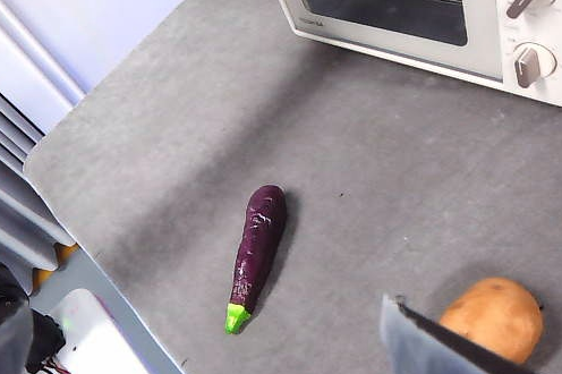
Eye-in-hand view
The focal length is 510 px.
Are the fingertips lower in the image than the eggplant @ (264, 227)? Yes.
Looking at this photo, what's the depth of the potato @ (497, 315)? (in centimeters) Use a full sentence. From the viewpoint of this photo, the potato @ (497, 315) is 37.3 centimetres away.
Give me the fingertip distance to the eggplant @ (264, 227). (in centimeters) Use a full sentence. The Euclidean distance from the gripper fingertips to the eggplant @ (264, 227) is 41.4 centimetres.
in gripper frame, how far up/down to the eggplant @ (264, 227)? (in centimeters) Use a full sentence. The up/down move of the end effector in its own frame that lines it up with the eggplant @ (264, 227) is 13.7 centimetres down.
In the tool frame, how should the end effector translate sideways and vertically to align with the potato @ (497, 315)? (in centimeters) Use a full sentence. The alignment correction needed for the potato @ (497, 315) in the tool frame is 20.7 centimetres right and 13.1 centimetres down.
